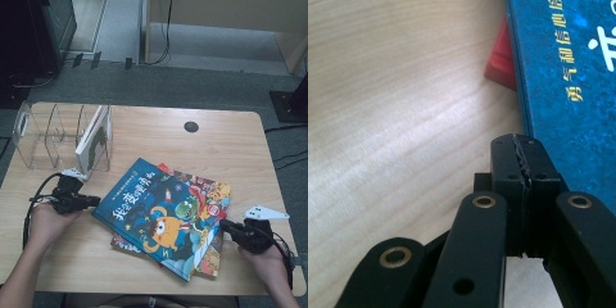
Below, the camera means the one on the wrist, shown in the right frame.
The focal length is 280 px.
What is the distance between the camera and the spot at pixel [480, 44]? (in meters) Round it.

0.14

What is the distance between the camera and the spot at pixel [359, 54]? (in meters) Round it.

0.13

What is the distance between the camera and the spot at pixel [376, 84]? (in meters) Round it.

0.13

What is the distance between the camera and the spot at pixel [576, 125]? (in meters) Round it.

0.10

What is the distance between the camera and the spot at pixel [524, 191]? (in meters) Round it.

0.08

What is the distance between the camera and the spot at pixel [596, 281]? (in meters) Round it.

0.05

